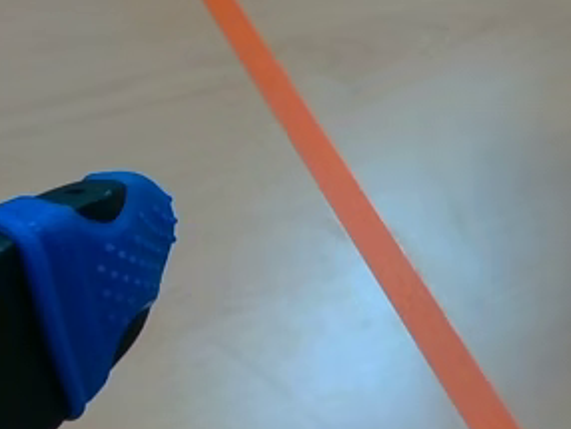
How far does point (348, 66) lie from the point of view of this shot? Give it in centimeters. 47 cm
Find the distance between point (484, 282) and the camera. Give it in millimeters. 376 mm
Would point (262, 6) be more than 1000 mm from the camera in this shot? no
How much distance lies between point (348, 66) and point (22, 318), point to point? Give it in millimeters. 398 mm
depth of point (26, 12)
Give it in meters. 0.50 m
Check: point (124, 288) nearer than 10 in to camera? yes
